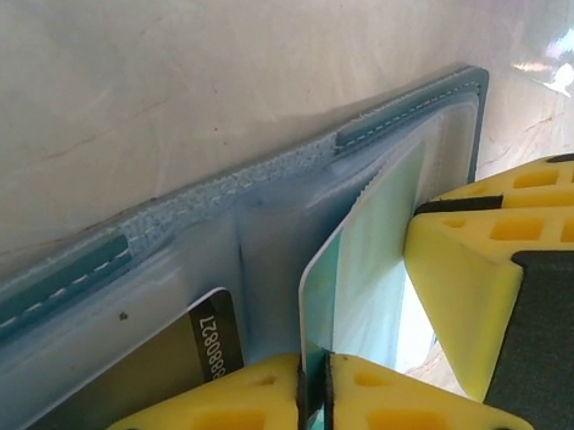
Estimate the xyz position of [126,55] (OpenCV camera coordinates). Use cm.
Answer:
(-1.9, -1.9, 5.8)

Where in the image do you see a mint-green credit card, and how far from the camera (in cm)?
[350, 281], 9.8 cm

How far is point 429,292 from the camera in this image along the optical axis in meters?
0.110

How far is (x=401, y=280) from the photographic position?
12.6cm

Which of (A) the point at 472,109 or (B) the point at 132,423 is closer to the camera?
(B) the point at 132,423

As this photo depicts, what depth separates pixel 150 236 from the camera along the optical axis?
0.221ft

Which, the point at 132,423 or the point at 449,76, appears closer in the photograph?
the point at 132,423

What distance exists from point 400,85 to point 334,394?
2.51 inches

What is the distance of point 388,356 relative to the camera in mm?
138

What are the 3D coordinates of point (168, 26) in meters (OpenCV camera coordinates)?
(-0.015, -0.024, 0.060)

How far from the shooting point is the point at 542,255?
81mm

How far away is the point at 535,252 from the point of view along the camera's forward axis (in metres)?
0.083

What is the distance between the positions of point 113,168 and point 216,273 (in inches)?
0.86

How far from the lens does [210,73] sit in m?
0.067

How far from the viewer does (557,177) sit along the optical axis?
112 millimetres

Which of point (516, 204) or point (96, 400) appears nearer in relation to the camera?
point (96, 400)

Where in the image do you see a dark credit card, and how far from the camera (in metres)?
(161, 363), 0.070 metres

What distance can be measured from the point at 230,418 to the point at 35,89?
0.051 meters
